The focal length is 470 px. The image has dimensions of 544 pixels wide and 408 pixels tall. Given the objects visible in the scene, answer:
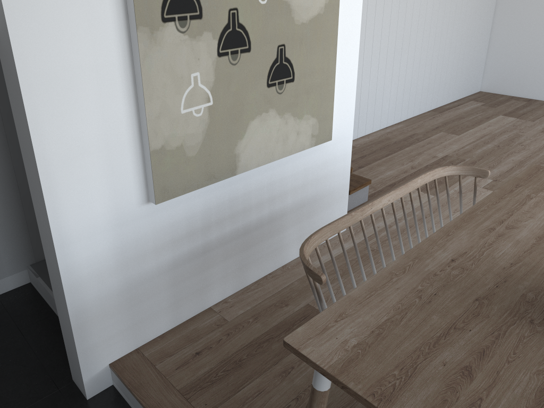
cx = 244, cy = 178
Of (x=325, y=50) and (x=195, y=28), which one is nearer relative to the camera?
(x=195, y=28)

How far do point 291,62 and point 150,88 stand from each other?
0.87 m

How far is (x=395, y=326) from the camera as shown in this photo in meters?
1.47

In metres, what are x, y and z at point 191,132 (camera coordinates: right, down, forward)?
(-0.25, -0.22, 2.21)

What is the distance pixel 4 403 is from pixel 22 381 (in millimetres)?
140

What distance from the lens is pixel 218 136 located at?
2.33 meters

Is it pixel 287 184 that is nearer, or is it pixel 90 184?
pixel 90 184

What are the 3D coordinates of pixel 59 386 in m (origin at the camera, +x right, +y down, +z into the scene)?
(-0.95, 1.07, 2.41)

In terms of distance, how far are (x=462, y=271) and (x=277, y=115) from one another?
1.26 meters

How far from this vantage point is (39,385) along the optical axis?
7.93 ft

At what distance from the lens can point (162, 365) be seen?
2340 mm

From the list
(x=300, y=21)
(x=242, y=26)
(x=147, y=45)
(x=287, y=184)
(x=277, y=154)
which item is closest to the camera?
(x=147, y=45)

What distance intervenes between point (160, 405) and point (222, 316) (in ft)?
2.11

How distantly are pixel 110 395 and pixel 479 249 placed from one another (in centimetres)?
186

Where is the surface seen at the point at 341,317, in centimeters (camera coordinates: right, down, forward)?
(32, 45, 152)

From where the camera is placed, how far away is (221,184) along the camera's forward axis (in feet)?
8.27

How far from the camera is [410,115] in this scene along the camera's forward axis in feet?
20.1

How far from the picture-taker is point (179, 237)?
7.98 ft

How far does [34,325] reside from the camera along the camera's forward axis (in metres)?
2.84

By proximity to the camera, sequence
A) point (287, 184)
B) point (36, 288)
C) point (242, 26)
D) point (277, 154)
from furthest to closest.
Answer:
point (36, 288), point (287, 184), point (277, 154), point (242, 26)

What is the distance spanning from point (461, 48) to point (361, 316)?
240 inches

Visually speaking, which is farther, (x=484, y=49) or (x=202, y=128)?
(x=484, y=49)

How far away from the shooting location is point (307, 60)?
2.61 meters
